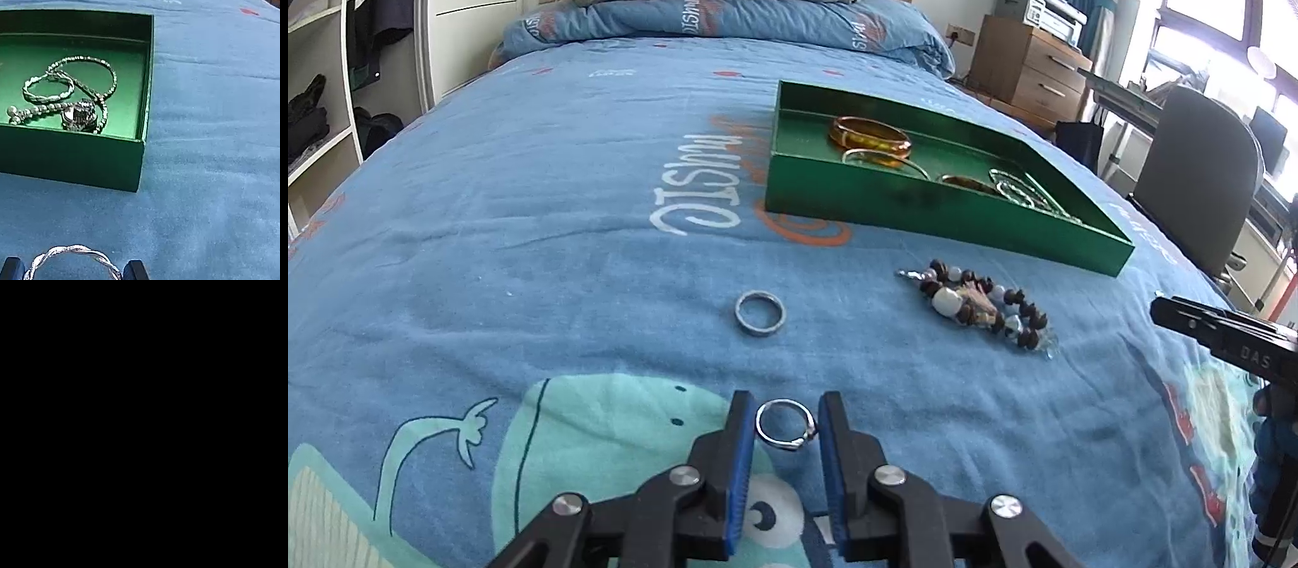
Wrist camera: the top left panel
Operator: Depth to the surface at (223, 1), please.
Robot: Seen from the camera, the surface at (223, 1) lies at a depth of 60 cm.
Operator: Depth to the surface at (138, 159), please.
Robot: Seen from the camera, the surface at (138, 159) lies at a depth of 16 cm.
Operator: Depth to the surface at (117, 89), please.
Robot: Seen from the camera, the surface at (117, 89) lies at a depth of 26 cm.
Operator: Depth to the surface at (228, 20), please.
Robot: Seen from the camera, the surface at (228, 20) lies at a depth of 48 cm.
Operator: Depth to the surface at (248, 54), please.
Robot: Seen from the camera, the surface at (248, 54) lies at a depth of 37 cm.
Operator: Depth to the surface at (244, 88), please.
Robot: Seen from the camera, the surface at (244, 88) lies at a depth of 29 cm.
